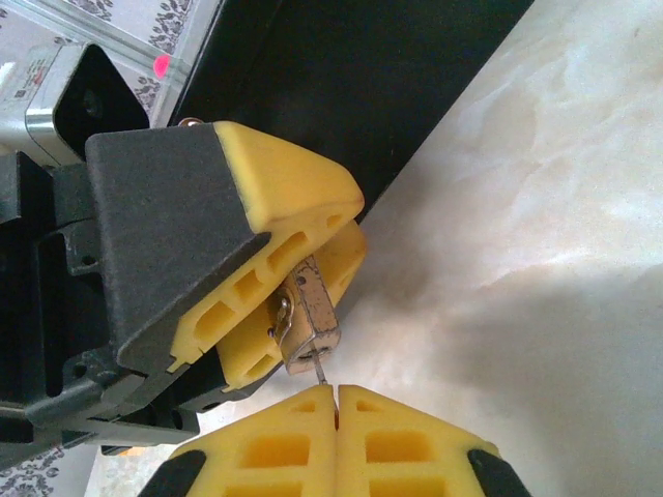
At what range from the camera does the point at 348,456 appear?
62 mm

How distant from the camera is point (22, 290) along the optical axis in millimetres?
88

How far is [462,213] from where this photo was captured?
131 mm

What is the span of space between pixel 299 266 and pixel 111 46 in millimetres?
796

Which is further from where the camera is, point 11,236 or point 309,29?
point 309,29

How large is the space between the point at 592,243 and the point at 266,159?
0.079 m

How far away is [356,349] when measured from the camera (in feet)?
0.511

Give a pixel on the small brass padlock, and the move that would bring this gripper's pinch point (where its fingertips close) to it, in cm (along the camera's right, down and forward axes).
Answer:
(312,322), offset (-0.6, -1.7, 1.5)

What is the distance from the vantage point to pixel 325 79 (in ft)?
0.412

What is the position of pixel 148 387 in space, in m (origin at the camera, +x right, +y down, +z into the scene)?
(-0.041, 0.030, 0.091)

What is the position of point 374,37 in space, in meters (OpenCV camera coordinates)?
(0.013, -0.064, 0.121)

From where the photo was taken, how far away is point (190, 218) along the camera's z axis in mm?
88

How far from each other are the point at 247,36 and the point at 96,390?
94 mm

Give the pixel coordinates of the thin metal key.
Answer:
[322, 374]

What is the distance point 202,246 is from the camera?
3.33 inches

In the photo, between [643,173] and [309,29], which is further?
[309,29]

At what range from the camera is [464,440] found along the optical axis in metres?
0.066

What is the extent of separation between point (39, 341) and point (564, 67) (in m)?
0.149

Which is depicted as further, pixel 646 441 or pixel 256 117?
pixel 256 117
